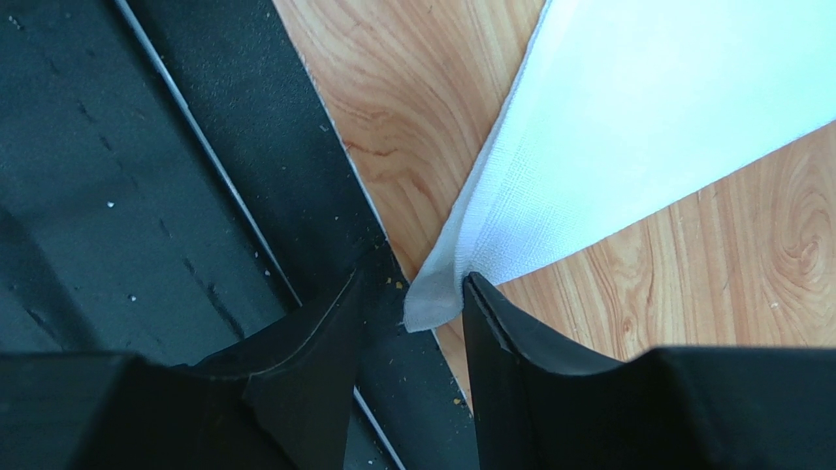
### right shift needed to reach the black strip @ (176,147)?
No.

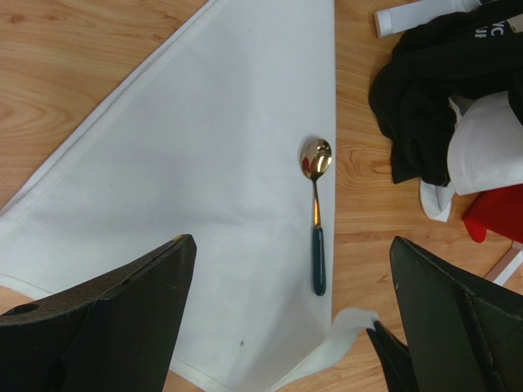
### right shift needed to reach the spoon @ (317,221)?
Yes.

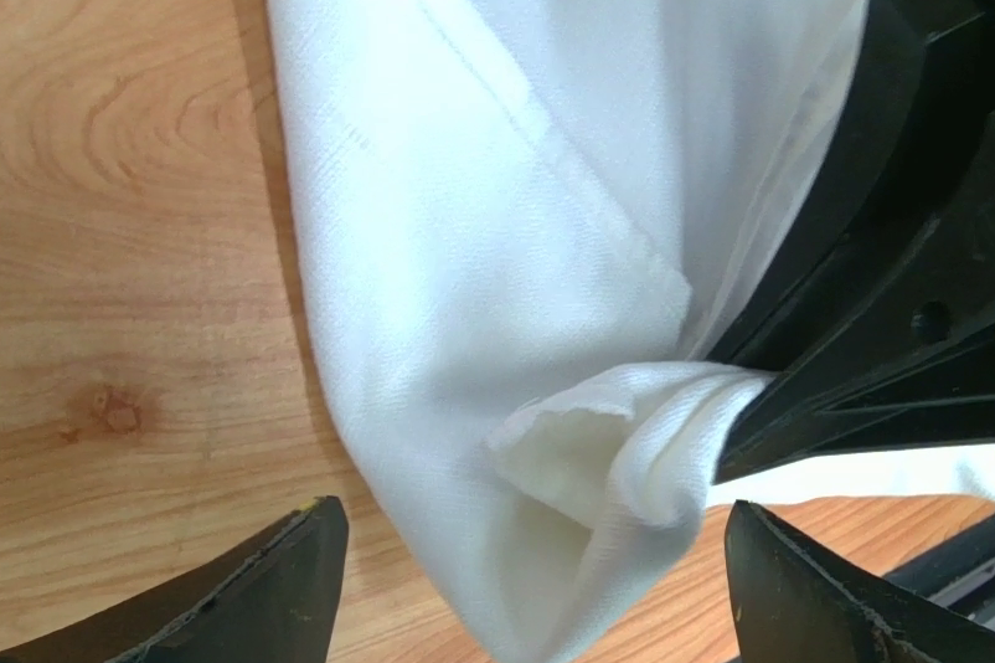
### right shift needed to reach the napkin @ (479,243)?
No.

